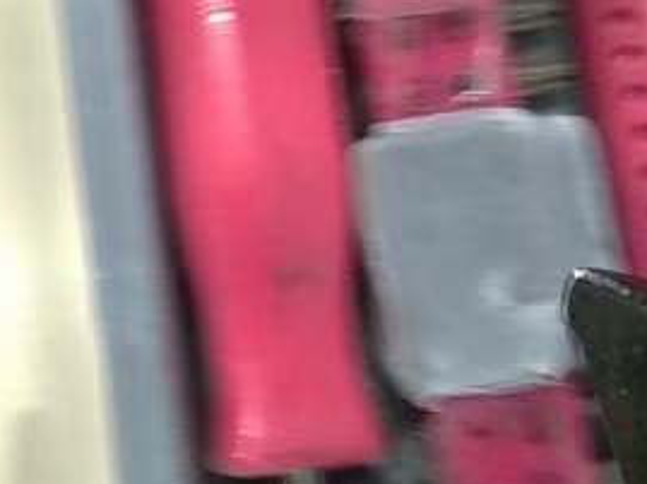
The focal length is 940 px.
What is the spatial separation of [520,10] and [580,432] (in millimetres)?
51

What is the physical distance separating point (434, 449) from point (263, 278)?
0.027m

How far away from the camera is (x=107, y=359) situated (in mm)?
111

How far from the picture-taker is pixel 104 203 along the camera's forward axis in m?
0.112

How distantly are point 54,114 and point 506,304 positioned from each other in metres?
0.064

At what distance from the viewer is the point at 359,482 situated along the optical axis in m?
0.113

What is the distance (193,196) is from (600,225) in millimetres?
47

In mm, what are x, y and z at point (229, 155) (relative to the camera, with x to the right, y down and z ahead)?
(-11, -10, 110)

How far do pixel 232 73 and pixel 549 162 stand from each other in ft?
0.126

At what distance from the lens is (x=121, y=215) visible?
11.3 cm

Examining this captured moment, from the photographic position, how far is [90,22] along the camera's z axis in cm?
11.4

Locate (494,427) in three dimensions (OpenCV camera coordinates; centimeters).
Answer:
(1.9, 2.1, 11.1)

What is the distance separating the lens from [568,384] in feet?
0.367

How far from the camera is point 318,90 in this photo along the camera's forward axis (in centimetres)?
11.3

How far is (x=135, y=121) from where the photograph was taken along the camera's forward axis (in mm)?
114

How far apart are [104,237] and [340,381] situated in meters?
0.033

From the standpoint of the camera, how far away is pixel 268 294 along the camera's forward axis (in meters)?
0.109

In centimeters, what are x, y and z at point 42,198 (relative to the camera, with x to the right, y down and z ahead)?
(-3.9, -0.6, 12.5)
